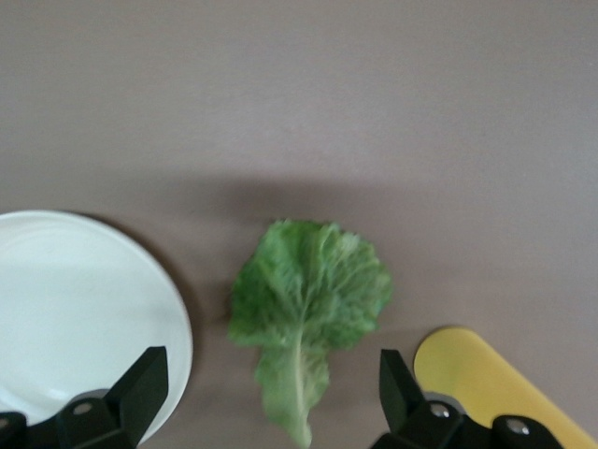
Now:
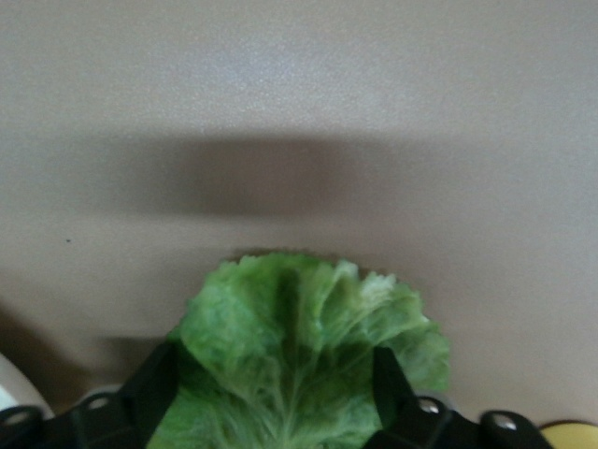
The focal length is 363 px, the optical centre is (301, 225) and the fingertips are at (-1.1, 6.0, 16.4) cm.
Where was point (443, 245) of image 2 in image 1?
[383, 222]
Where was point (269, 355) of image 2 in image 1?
[294, 272]
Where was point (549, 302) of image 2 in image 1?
[439, 256]
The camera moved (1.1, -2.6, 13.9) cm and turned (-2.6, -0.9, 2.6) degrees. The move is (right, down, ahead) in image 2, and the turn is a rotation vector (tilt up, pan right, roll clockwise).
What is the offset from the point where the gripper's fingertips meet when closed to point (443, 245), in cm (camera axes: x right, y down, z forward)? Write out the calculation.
Match in image 1: (383, 222)
Lens distortion: small
Corrected for the turn = (383, 222) rotated by (2.6, 0.9, -2.6) degrees = (389, 202)
Disparity in x = 389 - 443 = -54 px
Pixels from centre = 389 - 301 = 88 px
Depth = (focal length * move right - pixels from centre * move ahead) / disparity = (363 * 1.1 - 88 * 13.9) / (-54) = (399.3 - 1223.2) / (-54) = -823.9 / (-54) = 15.3 cm
Right of the camera = (x - centre x) * depth / focal length = (443 - 301) * 15.3 / 363 = 6.0 cm
Down from the camera = (y - centre y) * depth / focal length = (245 - 225) * 15.3 / 363 = 0.8 cm
From the fingertips = (right, down, depth) - fingertips = (6.0, 0.8, 15.3) - (-1.1, 6.0, 16.4) = (7.1, -5.2, -1.1) cm
Between the fingers? no
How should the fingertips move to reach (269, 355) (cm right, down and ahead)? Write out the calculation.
Match in image 1: (294, 272)
Lens distortion: small
Corrected for the turn = (294, 272) rotated by (2.6, 0.9, -2.6) degrees = (301, 255)
Disparity in y = 255 - 355 = -100 px
Pixels from centre = 255 - 225 = 30 px
Depth = (focal length * move down - pixels from centre * move ahead) / disparity = (363 * (-2.6) - 30 * 13.9) / (-100) = (-943.8 - 417) / (-100) = -1360.8 / (-100) = 13.6 cm
Right of the camera = (x - centre x) * depth / focal length = (269 - 301) * 13.6 / 363 = -1.2 cm
Down from the camera = (y - centre y) * depth / focal length = (355 - 225) * 13.6 / 363 = 4.9 cm
From the fingertips = (right, down, depth) - fingertips = (-1.2, 4.9, 13.6) - (-1.1, 6.0, 16.4) = (-0.1, -1.1, -2.8) cm
Between the fingers? maybe
